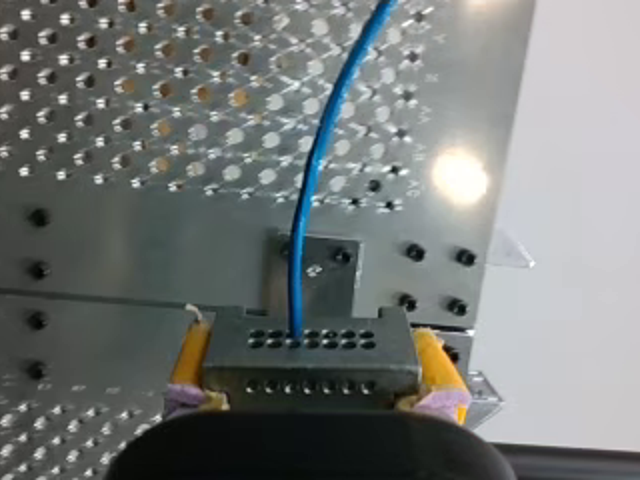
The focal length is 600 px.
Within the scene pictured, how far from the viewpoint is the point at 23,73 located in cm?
31.6

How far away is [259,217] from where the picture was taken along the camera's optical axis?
33.9 cm

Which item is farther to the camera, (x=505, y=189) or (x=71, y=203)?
(x=505, y=189)

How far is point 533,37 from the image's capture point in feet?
1.102

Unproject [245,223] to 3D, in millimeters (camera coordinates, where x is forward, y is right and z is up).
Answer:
(339, -42, 10)

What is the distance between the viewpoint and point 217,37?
31.9 cm

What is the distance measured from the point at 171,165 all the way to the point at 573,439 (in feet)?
1.063

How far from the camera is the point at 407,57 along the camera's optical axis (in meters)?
0.326

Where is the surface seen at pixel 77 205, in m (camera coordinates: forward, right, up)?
(0.331, -0.134, 0.019)

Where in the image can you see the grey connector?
[309,347]

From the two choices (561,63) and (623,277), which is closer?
(561,63)

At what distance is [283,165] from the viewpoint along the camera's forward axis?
1.095 ft

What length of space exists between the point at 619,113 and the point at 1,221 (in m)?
0.354

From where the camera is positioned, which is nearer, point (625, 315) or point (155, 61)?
point (155, 61)

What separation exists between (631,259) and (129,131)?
308mm

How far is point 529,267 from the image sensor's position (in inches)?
14.64

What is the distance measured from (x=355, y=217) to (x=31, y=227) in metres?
0.181

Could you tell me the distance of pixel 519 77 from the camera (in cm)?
33.2
